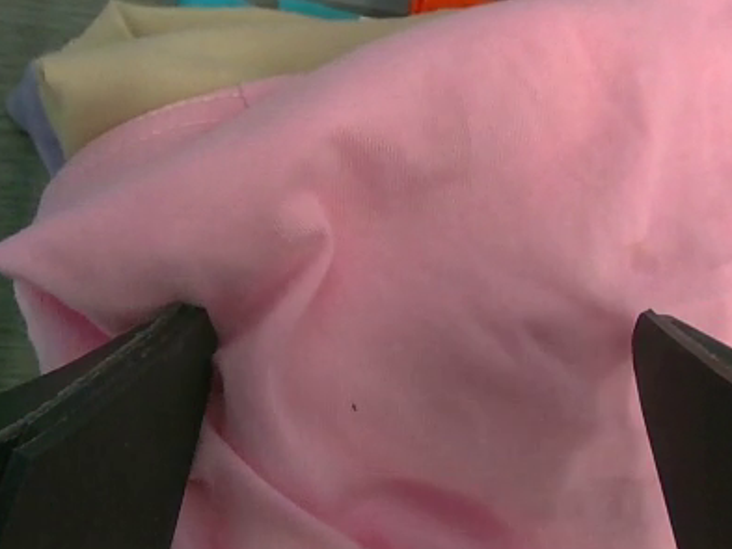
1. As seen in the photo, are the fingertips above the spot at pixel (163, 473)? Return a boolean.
true
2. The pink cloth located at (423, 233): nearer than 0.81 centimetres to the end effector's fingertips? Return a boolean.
false
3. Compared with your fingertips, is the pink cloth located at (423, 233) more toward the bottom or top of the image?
top
